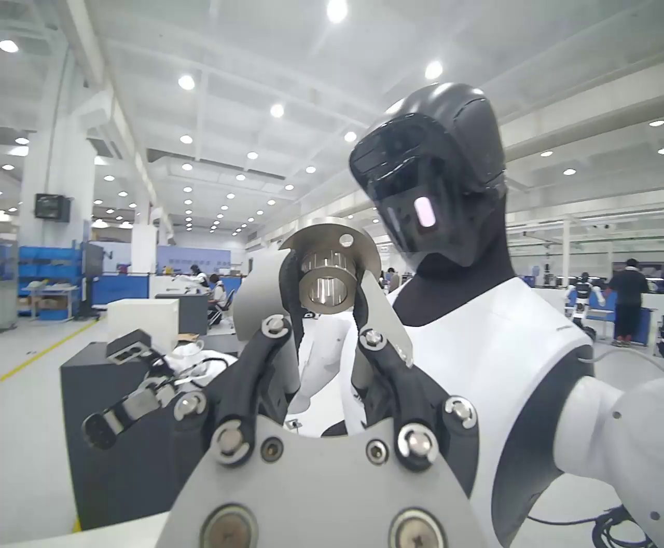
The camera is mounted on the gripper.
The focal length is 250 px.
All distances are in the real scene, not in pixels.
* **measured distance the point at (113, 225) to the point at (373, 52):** 8.04 meters
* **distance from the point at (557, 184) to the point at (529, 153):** 1.93 meters
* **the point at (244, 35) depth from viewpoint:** 3.95 meters
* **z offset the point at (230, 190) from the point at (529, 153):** 2.64 meters
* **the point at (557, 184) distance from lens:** 6.39 meters
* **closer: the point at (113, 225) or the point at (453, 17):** the point at (453, 17)
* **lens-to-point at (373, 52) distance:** 4.15 meters
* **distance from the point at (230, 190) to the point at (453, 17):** 6.95 meters
